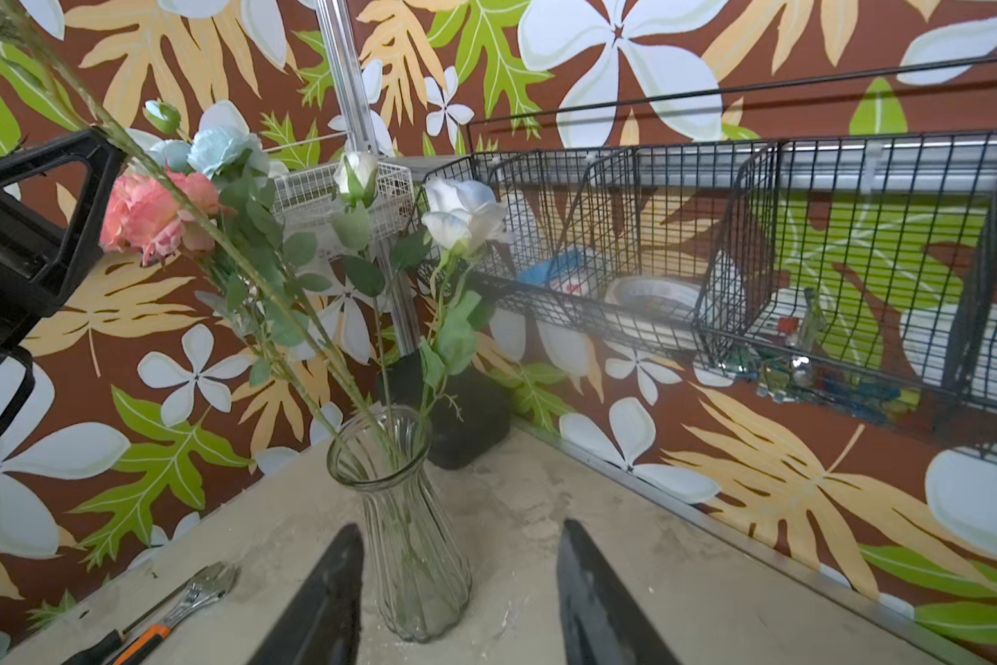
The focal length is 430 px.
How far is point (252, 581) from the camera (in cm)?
54.4
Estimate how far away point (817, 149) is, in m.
0.30
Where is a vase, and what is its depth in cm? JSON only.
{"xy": [375, 459], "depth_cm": 40.9}
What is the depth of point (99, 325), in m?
0.57
